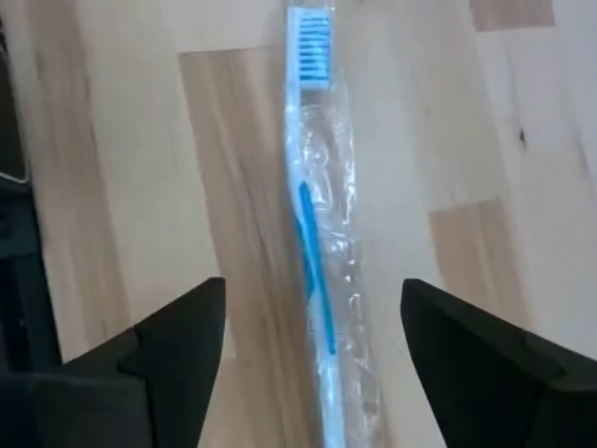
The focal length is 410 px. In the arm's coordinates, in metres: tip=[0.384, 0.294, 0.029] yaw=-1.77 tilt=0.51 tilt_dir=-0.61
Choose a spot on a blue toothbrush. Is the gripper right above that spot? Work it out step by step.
Blue toothbrush: at (314, 237)
Spot straight below the gripper: (283, 288)
Offset right in the image ≈ 0.010 m
Offset up in the image ≈ 0.018 m
Image right, in the arm's axes = (cos(yaw), sin(yaw)) = (cos(-1.77), sin(-1.77)) = (-0.198, -0.980)
Image up, in the arm's axes = (-sin(yaw), cos(yaw)) = (0.980, -0.198)
Move = offset right × image right + offset up × image up = 0.010 × (-0.198, -0.980) + 0.018 × (0.980, -0.198) = (0.016, -0.013) m
Target = tip + move = (0.384, 0.294) + (0.016, -0.013) = (0.400, 0.281) m
Length of the move = √(0.016² + (-0.013)²) = 0.021 m
Lined up (within 0.02 m)? 0.021 ≥ 0.02, so no
